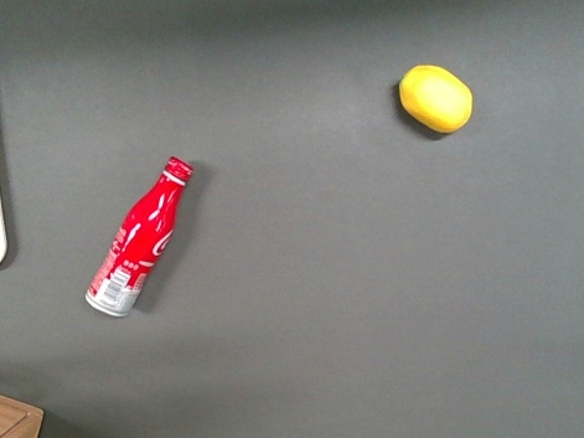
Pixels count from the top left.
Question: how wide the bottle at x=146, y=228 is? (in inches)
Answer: roughly 1.9 inches

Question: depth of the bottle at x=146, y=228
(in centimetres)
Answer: 50.7 centimetres, roughly.

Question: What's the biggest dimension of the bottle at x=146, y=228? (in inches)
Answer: Around 7.3 inches, longest side.

